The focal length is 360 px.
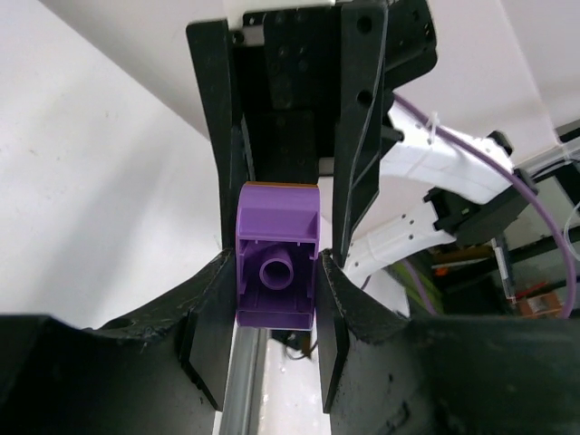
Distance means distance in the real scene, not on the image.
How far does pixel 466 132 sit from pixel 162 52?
62.1cm

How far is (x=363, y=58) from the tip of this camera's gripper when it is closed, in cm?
10.2

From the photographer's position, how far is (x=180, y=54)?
25.73 inches

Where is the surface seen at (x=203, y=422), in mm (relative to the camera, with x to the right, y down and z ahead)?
(-22, 52, 90)

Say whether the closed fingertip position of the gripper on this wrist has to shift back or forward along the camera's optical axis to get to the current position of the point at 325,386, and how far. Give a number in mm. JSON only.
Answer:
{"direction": "back", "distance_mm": 51}

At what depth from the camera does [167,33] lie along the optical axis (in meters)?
0.62

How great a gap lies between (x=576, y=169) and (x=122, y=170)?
89.0cm

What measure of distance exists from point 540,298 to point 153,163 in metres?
4.83

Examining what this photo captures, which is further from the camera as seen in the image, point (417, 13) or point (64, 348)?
point (417, 13)

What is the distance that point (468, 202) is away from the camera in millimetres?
452

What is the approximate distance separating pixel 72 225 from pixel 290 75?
38.7 centimetres

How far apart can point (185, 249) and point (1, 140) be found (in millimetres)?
273

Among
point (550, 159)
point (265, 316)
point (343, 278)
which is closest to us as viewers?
point (343, 278)

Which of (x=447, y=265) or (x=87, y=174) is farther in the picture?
(x=447, y=265)

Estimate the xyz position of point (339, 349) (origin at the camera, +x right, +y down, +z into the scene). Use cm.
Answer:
(1.0, 2.7, 7.3)

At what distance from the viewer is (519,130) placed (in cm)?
72.8

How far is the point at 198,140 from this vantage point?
722 millimetres

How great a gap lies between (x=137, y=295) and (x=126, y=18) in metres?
0.48

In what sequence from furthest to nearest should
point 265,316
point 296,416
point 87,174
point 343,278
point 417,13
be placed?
point 296,416, point 87,174, point 417,13, point 265,316, point 343,278

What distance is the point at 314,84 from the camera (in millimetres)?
192

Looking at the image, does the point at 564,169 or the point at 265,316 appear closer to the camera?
the point at 265,316

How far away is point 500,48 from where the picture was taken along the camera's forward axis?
1.999 feet

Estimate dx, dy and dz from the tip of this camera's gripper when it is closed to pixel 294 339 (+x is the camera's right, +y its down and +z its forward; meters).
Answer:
(0.013, 0.199, 0.498)

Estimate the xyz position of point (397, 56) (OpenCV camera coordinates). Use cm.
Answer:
(7.4, -11.3, 24.4)

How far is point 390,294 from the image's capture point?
109.6 centimetres

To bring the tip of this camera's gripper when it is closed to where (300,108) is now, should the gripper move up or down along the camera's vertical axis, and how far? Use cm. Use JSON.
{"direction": "up", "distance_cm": 8.0}

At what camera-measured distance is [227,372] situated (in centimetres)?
12.3
